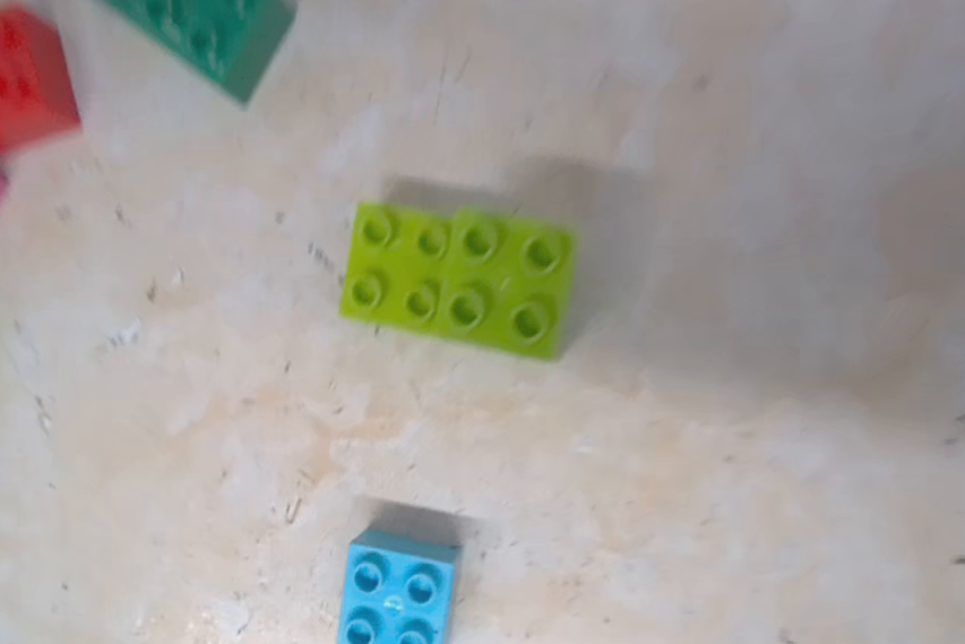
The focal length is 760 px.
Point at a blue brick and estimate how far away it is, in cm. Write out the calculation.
Pixel: (402, 574)
Endpoints: (343, 589), (450, 610)
Size in the image = sqrt((450 - 343)**2 + (610 - 589)**2) = 109 px
Real size ~ 3.2 cm
Depth = focal length * real size / size in the image = 760 * 3.2 / 109 = 22.3 cm
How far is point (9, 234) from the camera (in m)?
0.25
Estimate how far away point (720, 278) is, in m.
0.22
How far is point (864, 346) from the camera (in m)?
0.21
